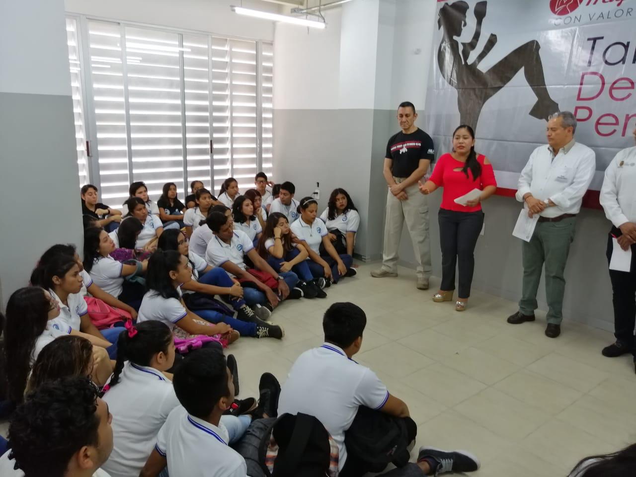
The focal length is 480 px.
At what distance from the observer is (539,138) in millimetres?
4062

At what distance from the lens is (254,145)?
7.10 meters

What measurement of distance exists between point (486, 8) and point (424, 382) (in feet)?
10.9

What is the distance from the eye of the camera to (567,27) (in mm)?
3803

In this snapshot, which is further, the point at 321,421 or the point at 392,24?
the point at 392,24

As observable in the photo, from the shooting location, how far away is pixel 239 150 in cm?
697

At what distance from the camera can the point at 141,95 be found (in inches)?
238

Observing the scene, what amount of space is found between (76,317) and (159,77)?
4157 millimetres

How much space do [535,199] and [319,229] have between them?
210 centimetres

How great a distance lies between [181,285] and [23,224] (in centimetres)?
116

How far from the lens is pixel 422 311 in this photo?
4289mm

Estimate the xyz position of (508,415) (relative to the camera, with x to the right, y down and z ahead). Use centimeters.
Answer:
(111, 103, 281)

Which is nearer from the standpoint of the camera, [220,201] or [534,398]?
[534,398]

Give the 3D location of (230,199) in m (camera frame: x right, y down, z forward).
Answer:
(-1.08, -0.48, 6.00)

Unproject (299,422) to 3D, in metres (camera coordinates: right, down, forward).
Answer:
(-0.07, 0.68, 1.80)

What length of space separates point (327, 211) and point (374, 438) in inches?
146

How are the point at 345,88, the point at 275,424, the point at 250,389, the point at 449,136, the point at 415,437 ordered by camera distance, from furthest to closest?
the point at 345,88 > the point at 449,136 > the point at 250,389 > the point at 415,437 > the point at 275,424

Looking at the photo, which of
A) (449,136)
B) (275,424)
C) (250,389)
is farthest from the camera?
(449,136)

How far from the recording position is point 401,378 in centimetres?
316

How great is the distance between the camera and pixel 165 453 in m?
1.76

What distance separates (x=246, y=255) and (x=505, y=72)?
2.82 m

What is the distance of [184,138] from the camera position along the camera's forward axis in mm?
6449
